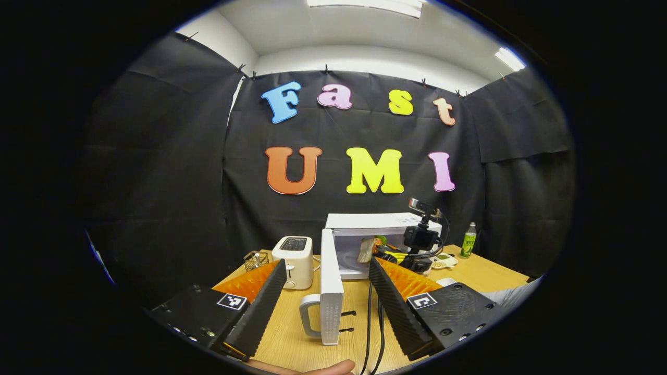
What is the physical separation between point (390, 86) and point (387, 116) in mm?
336

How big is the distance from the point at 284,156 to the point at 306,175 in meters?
0.18

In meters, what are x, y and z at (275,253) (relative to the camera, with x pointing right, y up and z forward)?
(-0.178, -0.228, 0.475)

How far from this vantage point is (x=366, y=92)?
0.98 m

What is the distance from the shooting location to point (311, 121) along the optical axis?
0.96 meters

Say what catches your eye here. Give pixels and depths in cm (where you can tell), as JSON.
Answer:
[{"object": "wire basket", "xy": [255, 259]}, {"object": "green bottle", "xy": [469, 239], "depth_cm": 57.4}, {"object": "small dish", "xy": [444, 260], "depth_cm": 60.3}, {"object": "white toaster", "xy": [294, 260], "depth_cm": 46.1}, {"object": "food", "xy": [366, 251], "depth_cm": 51.2}, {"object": "white microwave", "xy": [365, 223], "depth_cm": 56.8}]

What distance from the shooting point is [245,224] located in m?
0.90

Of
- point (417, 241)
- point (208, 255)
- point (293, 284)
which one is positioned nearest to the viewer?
point (417, 241)

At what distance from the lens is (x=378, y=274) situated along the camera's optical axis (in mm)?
119

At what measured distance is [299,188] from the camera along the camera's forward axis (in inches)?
36.46

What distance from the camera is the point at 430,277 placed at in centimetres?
49.9

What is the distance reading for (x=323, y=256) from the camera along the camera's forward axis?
0.30 m

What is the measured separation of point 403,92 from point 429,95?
259 mm

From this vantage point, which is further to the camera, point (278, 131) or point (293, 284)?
point (278, 131)

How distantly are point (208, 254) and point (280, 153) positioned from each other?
811 mm

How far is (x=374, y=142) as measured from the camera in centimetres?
97.0

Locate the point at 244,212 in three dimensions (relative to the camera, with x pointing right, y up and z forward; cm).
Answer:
(-52.5, -15.0, 90.4)

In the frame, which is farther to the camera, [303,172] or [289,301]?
[303,172]
